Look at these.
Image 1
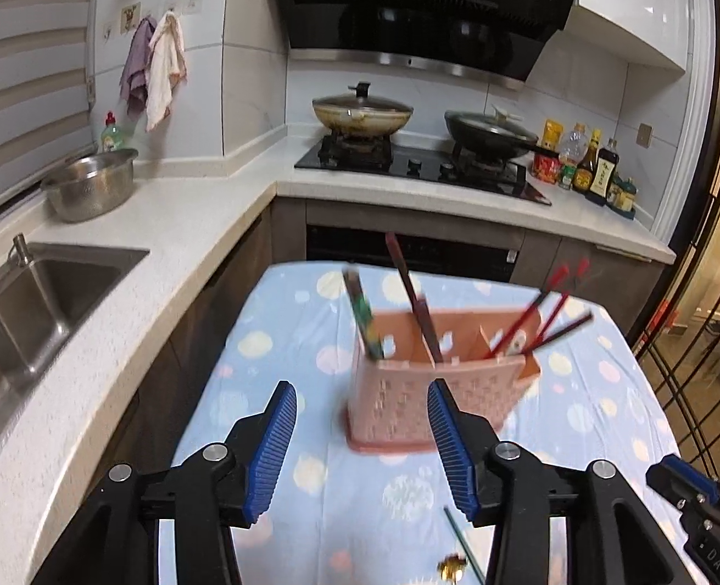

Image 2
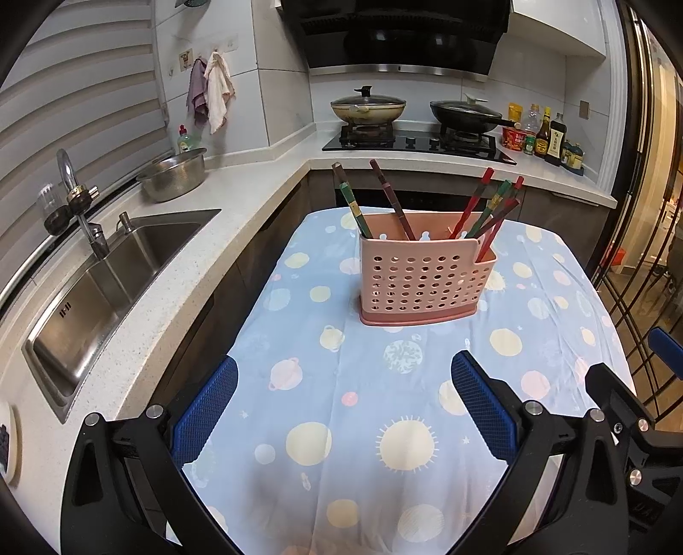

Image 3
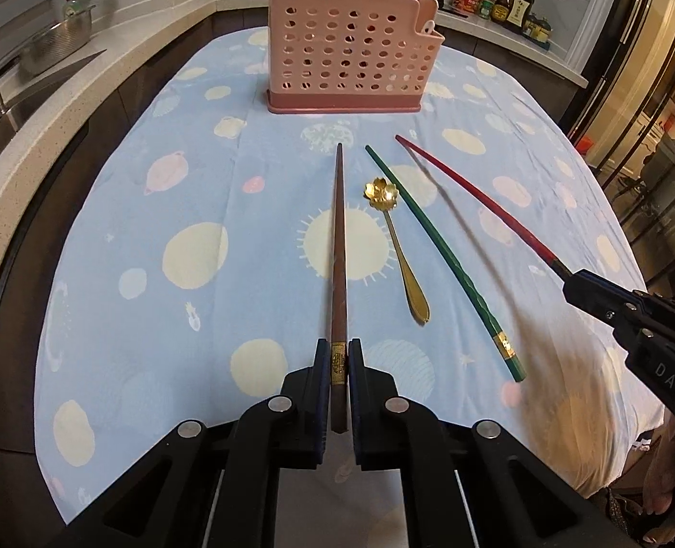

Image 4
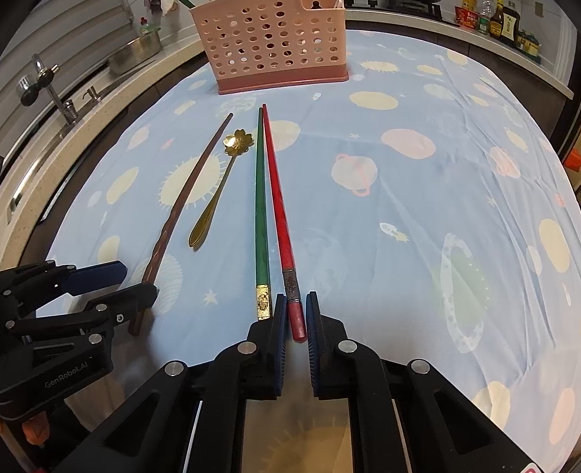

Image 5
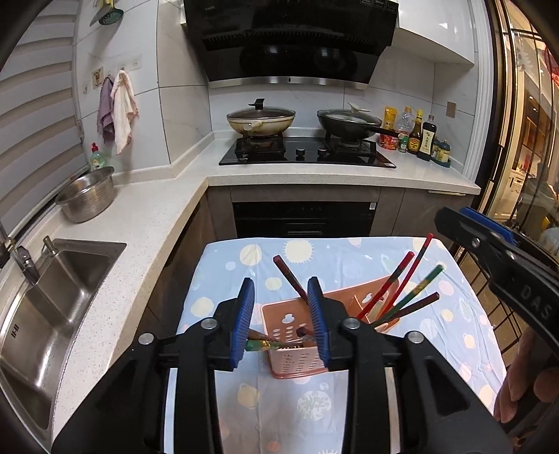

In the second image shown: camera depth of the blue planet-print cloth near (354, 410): 27.7 centimetres
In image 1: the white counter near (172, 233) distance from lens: 54.0 centimetres
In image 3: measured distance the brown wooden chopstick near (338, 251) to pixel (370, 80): 20.3 centimetres
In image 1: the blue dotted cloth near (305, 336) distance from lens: 44.9 centimetres
